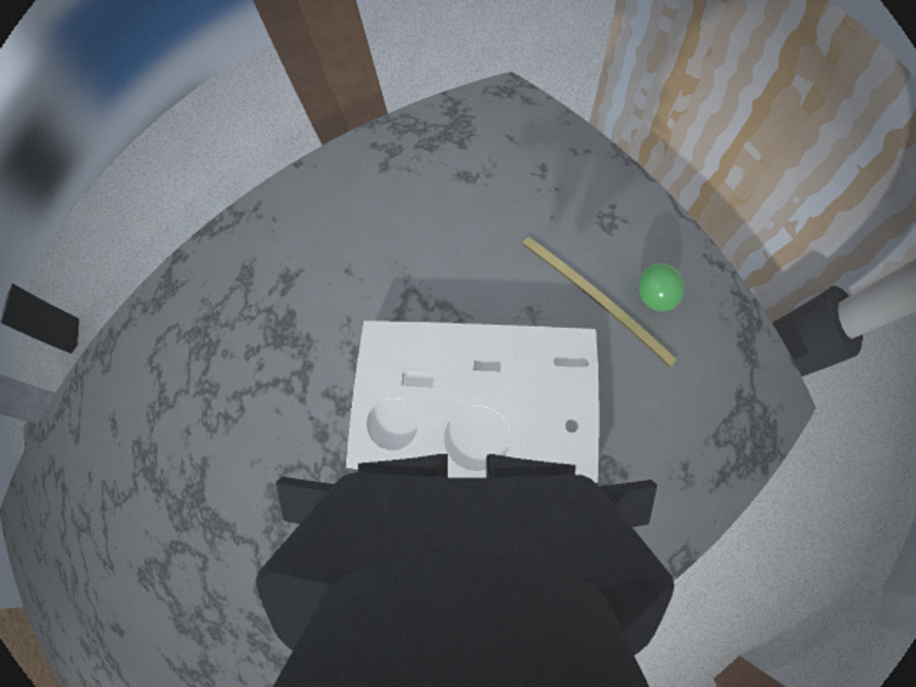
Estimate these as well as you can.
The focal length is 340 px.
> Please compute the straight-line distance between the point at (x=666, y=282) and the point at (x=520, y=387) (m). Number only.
0.136
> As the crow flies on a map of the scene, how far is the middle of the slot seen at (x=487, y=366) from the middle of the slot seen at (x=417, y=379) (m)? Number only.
0.048
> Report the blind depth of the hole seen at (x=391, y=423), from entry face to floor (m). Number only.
0.005
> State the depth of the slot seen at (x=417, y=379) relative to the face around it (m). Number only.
0.003
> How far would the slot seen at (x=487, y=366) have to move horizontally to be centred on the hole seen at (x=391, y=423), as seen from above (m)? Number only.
0.075
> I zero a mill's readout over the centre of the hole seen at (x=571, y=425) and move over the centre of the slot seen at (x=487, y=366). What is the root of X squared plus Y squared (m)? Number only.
0.070
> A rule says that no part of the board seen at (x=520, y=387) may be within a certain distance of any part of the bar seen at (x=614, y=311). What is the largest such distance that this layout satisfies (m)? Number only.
0.029
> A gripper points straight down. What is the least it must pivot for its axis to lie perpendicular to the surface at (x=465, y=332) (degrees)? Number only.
0
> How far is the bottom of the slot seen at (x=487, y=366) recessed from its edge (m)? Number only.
0.005
